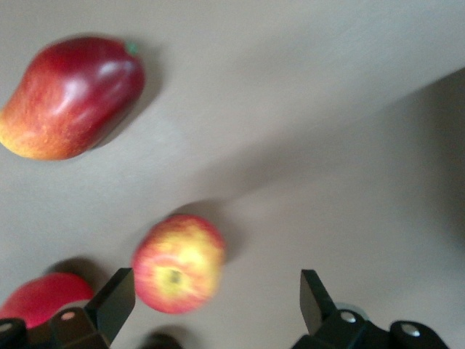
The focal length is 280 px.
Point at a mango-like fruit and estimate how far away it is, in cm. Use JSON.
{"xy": [69, 98], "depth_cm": 18.6}
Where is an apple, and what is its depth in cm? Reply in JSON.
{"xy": [178, 263], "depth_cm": 20.3}
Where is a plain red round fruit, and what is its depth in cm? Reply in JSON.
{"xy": [43, 298], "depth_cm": 22.6}
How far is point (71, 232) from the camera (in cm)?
26.6
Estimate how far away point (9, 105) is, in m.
0.194
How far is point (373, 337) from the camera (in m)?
0.100
